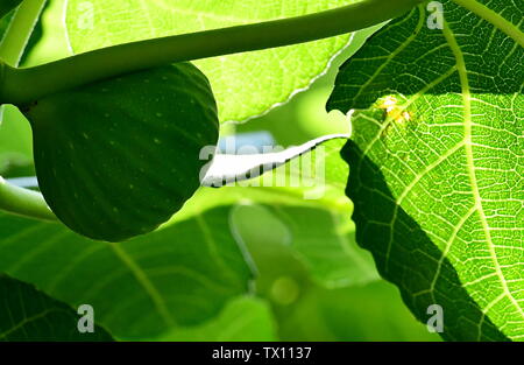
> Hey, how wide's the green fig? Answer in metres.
0.045 m.
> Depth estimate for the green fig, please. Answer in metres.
0.323 m.
